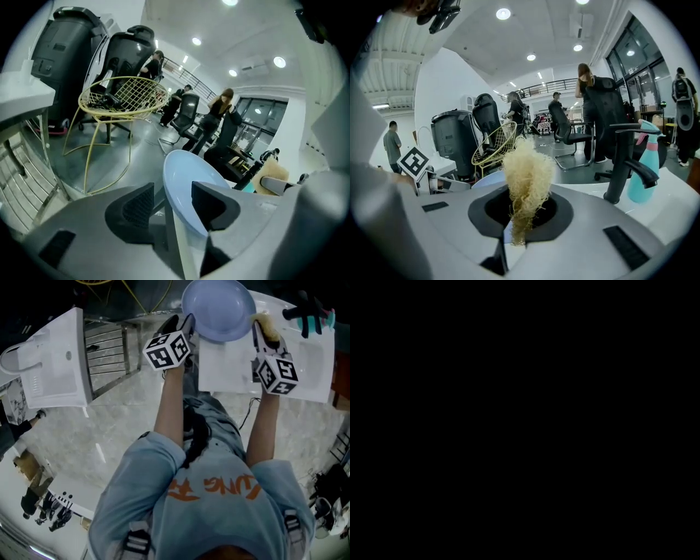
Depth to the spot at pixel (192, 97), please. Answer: About 1.05m.
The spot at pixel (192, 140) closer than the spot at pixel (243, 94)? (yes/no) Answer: Yes.
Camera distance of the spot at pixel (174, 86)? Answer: About 4.71m.
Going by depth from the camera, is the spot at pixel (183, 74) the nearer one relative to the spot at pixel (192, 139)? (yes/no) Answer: No.
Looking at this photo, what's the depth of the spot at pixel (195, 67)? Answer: About 4.23m.
